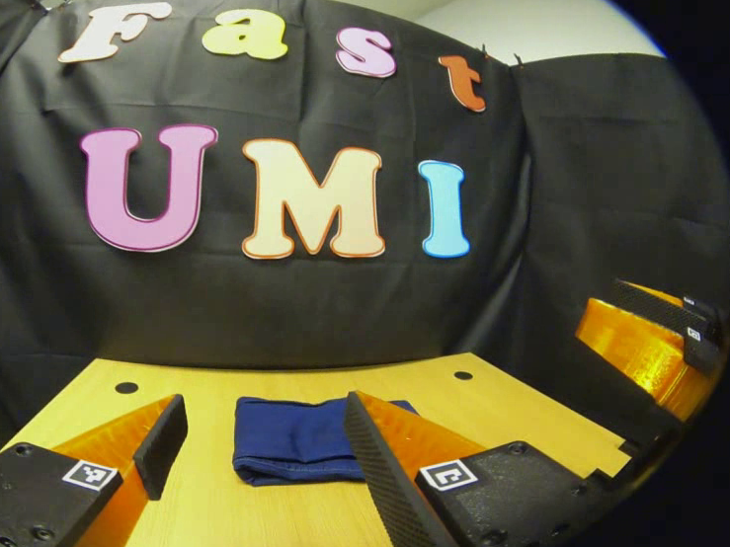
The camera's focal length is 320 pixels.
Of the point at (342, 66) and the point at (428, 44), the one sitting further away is the point at (428, 44).
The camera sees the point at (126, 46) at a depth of 38.5 cm.
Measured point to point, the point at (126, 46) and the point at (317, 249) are 73.9 cm apart.
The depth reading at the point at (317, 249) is 69.5 cm.
